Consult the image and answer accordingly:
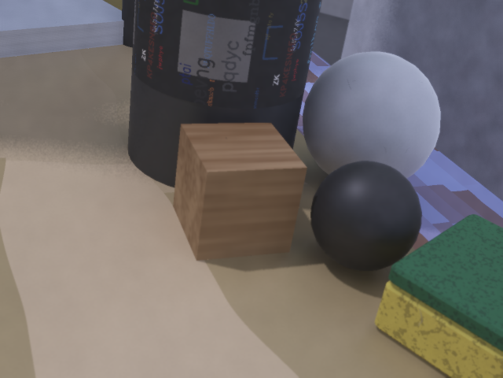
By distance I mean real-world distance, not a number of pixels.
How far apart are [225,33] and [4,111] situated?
0.13m

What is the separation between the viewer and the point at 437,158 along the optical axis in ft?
1.11

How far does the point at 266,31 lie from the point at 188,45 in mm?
29

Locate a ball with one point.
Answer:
(365, 216)

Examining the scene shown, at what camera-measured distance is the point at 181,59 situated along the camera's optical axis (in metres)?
0.24

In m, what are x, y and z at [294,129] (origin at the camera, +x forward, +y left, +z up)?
(0.283, -0.019, 0.026)

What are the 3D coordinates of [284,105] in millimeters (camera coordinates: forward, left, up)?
(264, -13, 34)

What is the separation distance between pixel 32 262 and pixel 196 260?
0.06m

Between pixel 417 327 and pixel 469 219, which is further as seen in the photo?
pixel 469 219

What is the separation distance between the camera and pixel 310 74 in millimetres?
425

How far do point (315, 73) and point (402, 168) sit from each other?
17.3 centimetres

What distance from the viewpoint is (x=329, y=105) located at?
26.6 cm

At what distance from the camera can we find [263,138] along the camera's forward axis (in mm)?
241

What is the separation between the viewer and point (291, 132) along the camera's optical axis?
0.28 metres

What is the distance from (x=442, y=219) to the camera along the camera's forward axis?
0.28 m

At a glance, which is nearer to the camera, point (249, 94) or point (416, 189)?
point (249, 94)

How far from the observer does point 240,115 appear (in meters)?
0.26
